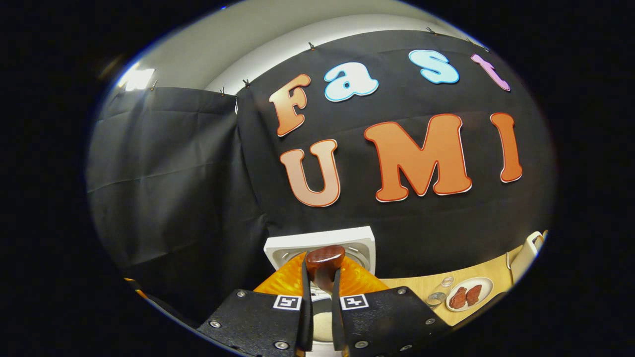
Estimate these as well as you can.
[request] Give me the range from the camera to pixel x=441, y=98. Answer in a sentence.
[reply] Measured from the camera, pixel x=441, y=98 is 373 millimetres away.
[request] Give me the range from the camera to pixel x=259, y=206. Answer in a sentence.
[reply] Measured from the camera, pixel x=259, y=206 is 904 millimetres away.
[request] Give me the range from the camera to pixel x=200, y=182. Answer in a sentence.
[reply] Measured from the camera, pixel x=200, y=182 is 625 millimetres away.
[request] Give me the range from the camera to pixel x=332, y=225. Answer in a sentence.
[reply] Measured from the camera, pixel x=332, y=225 is 684 millimetres away.
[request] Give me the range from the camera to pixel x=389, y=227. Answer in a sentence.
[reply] Measured from the camera, pixel x=389, y=227 is 559 millimetres away.
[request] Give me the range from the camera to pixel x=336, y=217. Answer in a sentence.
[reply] Measured from the camera, pixel x=336, y=217 is 666 millimetres away.
